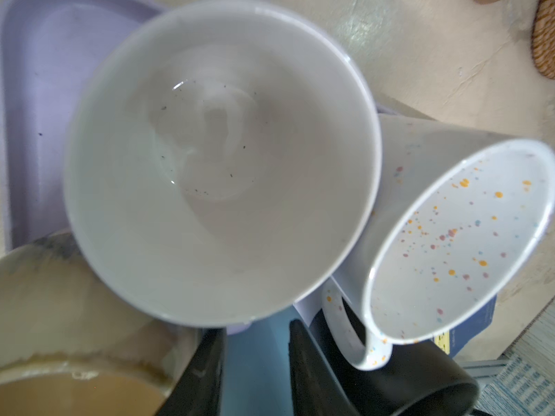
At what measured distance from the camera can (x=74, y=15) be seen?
0.305 ft

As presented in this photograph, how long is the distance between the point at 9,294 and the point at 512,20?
319 mm

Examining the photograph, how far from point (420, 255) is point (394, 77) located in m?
0.112

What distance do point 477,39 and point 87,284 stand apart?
27.1cm

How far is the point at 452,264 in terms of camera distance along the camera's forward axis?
0.135m

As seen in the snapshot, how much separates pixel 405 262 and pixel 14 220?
0.220m

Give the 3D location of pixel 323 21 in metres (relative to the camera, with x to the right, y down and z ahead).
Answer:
(0.026, -0.101, 0.134)

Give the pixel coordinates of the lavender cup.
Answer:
(222, 162)

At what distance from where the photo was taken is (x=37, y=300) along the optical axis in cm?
6.9

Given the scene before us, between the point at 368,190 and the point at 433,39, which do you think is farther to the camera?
the point at 433,39

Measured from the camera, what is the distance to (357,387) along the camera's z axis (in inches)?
5.82

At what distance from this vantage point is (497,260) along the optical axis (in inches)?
4.82

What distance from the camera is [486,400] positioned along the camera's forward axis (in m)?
0.547

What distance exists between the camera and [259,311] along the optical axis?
0.264ft

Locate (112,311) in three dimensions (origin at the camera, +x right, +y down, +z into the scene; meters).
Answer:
(-0.057, 0.033, 0.077)

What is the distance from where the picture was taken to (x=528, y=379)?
19.86 inches

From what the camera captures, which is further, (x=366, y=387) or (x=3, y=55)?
(x=366, y=387)

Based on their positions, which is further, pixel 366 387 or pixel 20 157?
pixel 366 387
